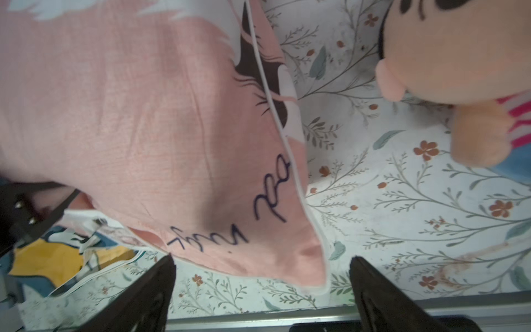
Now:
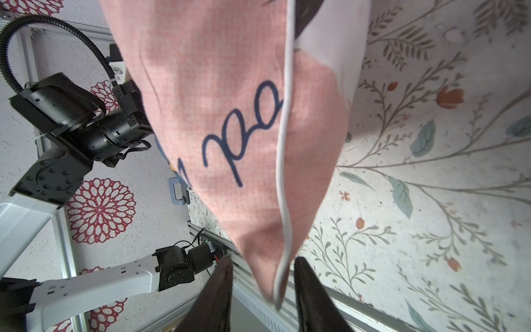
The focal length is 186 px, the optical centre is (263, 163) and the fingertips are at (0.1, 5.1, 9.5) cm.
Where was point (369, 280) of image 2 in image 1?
[244, 295]
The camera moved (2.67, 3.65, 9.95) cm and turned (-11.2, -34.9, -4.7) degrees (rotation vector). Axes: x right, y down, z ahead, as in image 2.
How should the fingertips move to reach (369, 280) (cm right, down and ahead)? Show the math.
Match in image 1: (244, 295)
Lens distortion: small, but non-square pixels can throw off triangulation
Estimated depth ≈ 17.3 cm
Right of the camera ≈ 9.9 cm
Down from the camera ≈ 10.2 cm
From the fingertips = (right, down, depth) - fingertips = (9.9, 10.2, 17.3) - (0.1, 5.1, 9.5) = (9.8, 5.1, 7.8) cm
Would closing now pinch that exact spot? no
